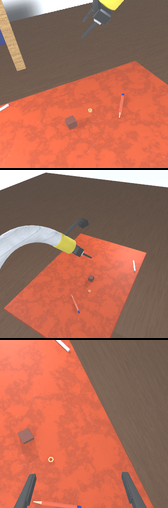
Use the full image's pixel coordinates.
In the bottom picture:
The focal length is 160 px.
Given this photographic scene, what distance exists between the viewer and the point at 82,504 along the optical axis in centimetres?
41.8

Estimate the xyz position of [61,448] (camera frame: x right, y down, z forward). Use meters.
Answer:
(-0.062, 0.067, 0.435)

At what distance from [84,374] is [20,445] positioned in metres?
0.287

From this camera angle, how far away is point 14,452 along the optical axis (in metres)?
0.401

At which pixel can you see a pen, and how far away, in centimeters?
(59,505), 39.4 centimeters

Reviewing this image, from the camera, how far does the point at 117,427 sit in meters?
1.394

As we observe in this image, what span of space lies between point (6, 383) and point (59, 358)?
176 millimetres

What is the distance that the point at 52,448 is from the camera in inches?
16.85

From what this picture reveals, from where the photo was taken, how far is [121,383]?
59.12 inches

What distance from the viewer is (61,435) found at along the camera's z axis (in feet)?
1.450

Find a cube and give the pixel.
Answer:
(26, 435)

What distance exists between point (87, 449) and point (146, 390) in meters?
1.318

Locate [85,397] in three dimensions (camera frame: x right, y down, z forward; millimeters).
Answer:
(4, -81, 486)

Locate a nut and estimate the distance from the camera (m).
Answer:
[52, 459], 0.422 m

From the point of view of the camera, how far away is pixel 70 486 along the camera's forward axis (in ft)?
1.377

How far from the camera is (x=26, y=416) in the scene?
0.428m

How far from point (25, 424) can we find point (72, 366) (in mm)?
232
